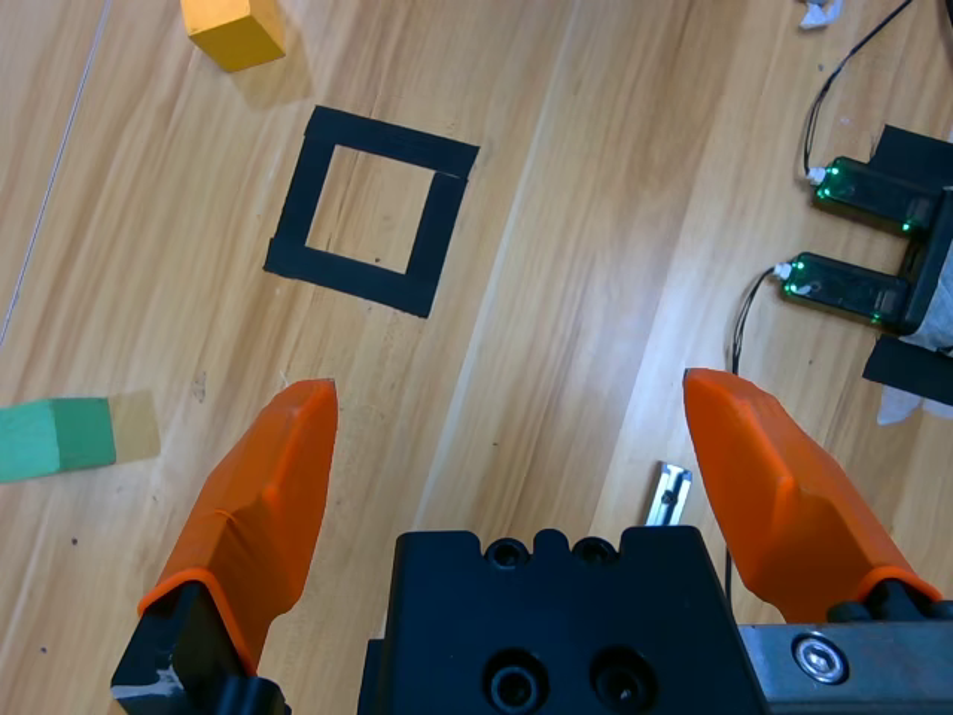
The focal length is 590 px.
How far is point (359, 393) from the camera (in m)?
0.331
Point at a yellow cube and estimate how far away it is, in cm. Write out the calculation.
Position in the image: (233, 30)
Edge pixels: (188, 36), (285, 36)
Size in the image = 285 − 188 = 97 px
Physical size ≈ 5.4 cm
Distance = focal length × physical size / size in the image = 590 × 5.4 / 97 = 32.8 cm
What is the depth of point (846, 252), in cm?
30.2
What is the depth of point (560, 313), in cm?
32.0
